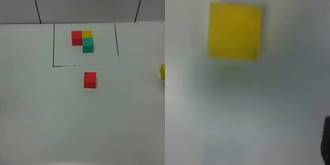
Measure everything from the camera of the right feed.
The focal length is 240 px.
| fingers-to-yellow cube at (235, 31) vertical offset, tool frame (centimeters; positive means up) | +3 |
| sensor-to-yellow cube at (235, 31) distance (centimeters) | 18 |
